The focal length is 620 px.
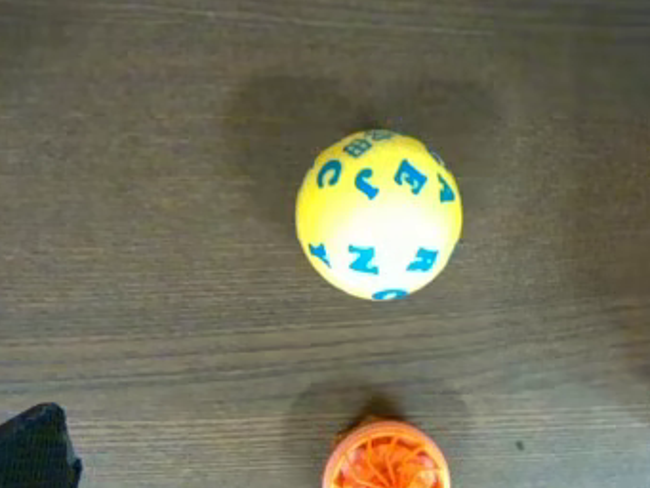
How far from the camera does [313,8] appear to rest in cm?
29.1

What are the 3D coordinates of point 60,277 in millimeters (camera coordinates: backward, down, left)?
(-278, 14, 114)

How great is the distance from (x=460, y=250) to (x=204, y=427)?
0.137 metres

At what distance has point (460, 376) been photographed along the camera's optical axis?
28.0 centimetres

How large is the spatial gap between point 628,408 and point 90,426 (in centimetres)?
24.1

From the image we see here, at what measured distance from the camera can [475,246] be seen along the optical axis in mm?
285

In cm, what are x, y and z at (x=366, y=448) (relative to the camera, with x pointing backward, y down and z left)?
(-25.2, 8.2, -1.7)

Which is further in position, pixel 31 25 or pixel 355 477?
pixel 31 25

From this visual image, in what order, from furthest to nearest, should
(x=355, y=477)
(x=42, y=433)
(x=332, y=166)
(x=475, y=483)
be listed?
(x=475, y=483), (x=355, y=477), (x=332, y=166), (x=42, y=433)

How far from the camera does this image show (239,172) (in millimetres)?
284

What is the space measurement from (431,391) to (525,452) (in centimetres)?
5.1

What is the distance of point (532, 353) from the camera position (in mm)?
282

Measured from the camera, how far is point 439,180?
227 millimetres

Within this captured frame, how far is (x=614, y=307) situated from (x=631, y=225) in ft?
0.133

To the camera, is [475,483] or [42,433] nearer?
[42,433]

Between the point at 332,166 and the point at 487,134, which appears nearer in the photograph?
the point at 332,166

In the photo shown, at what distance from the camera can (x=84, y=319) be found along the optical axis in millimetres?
277

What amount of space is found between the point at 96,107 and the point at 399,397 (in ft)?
0.617

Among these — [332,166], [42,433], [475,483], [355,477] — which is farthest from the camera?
[475,483]

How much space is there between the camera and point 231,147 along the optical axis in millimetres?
284

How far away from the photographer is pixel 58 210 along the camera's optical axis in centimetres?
28.0

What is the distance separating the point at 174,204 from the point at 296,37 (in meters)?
0.096

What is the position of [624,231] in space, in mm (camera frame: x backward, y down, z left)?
(-288, -6, -145)
